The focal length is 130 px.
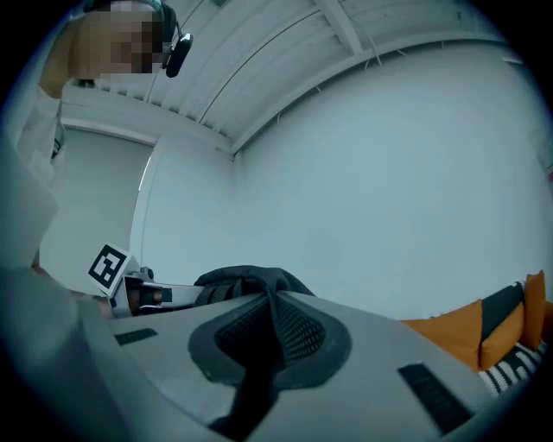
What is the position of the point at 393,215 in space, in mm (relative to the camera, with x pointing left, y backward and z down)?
(-658, -595, -37)

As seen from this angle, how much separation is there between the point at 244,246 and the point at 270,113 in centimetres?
149.6

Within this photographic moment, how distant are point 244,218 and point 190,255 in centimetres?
67.5

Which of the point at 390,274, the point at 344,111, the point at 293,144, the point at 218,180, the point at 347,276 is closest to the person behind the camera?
the point at 390,274

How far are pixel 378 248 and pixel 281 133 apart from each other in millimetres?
1408

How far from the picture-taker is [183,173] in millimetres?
1055

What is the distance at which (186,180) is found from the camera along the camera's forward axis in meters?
1.064

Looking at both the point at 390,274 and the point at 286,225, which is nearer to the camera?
the point at 390,274

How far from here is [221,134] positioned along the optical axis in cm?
144.6

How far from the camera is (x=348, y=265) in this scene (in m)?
0.726

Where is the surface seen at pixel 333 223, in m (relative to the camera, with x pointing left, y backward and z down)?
(-0.377, -0.826, 0.008)

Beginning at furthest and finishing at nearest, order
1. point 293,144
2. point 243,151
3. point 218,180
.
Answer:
point 243,151, point 218,180, point 293,144

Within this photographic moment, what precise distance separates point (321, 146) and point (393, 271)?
1.015 meters

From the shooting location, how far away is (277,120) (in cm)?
135.9

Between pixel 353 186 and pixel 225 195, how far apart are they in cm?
121.2

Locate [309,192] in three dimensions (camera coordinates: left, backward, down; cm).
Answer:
(-25.1, -97.4, -23.1)

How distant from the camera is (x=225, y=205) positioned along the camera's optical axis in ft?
4.325

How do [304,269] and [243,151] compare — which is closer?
[304,269]

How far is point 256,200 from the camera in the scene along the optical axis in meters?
1.372

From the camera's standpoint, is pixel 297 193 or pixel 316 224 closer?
pixel 316 224

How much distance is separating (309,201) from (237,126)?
136.7cm

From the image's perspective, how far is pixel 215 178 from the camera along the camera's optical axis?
1.306 metres

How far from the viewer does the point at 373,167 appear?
2.259ft
